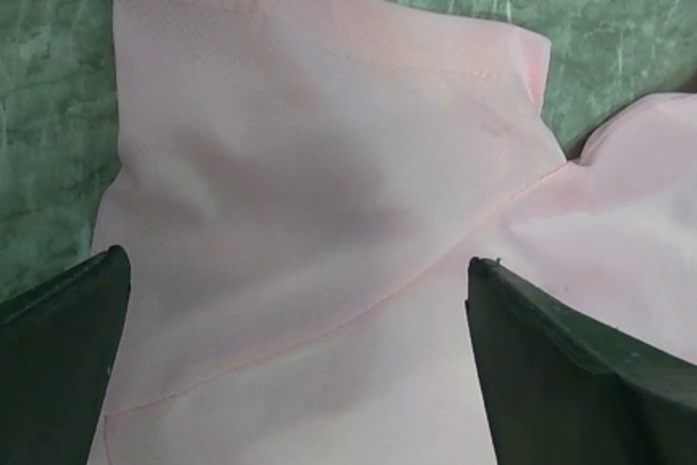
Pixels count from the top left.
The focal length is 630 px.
Question: Are my finger tips less than 0.03 meters off from the pink fabric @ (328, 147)? (yes/no)
Answer: No

